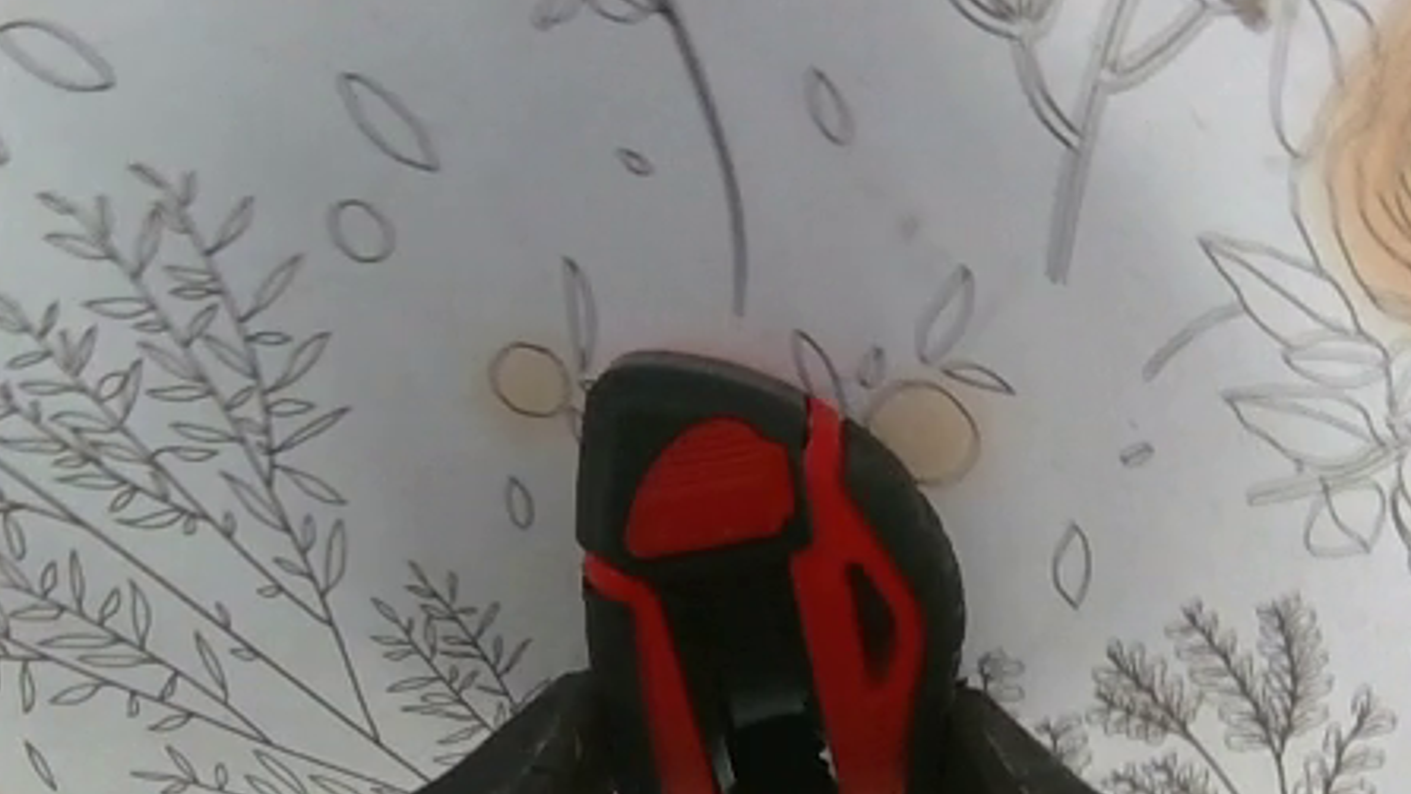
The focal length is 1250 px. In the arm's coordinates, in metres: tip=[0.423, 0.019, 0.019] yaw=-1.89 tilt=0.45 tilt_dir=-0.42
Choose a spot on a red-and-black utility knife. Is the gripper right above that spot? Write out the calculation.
Red-and-black utility knife: pixel (773, 583)
Spot straight below the gripper: (777, 711)
Offset right in the picture: about -0.001 m
Offset up in the picture: about 0.024 m
Picture right, in the arm's axes = (cos(yaw), sin(yaw)) = (cos(-1.89), sin(-1.89)) = (-0.314, -0.949)
Picture up, in the arm's axes = (-sin(yaw), cos(yaw)) = (0.949, -0.314)
Move = offset right * picture right + offset up * picture up = -0.001 * (-0.314, -0.949) + 0.024 * (0.949, -0.314) = (0.023, -0.007) m
Target = tip + move = (0.423, 0.019) + (0.023, -0.007) = (0.446, 0.012) m
Length of the move = sqrt(0.023^2 + (-0.007)^2) = 0.024 m
Lined up (within 0.02 m)? 0.024 >= 0.02, so no
